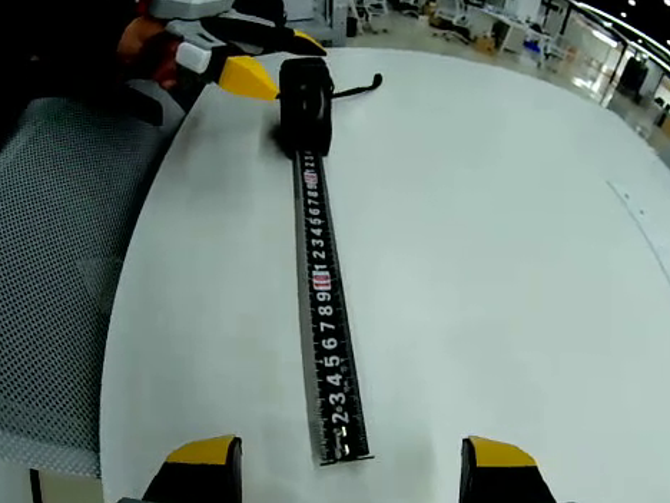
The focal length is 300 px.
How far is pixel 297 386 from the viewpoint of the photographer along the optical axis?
152 millimetres

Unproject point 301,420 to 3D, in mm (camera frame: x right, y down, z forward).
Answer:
(-19, 88, 141)

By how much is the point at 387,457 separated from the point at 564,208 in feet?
0.931

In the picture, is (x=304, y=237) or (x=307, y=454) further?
(x=304, y=237)

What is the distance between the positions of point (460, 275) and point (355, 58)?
0.450m

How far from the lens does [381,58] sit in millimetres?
462

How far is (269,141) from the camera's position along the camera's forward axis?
28.8 centimetres

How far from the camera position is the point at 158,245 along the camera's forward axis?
21.1 centimetres

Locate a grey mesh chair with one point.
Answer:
[20,285]

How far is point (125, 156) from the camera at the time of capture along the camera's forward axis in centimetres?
26.5

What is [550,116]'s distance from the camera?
1.248 feet

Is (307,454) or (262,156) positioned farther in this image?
(262,156)

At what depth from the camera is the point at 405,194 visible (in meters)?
0.241

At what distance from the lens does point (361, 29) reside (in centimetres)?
317.1

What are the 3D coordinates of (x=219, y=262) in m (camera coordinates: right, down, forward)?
(-0.080, 0.006, 0.201)

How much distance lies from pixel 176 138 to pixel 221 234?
18.8 centimetres

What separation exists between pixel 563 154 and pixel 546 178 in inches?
3.86

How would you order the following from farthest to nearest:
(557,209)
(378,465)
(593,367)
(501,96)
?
(501,96)
(557,209)
(593,367)
(378,465)
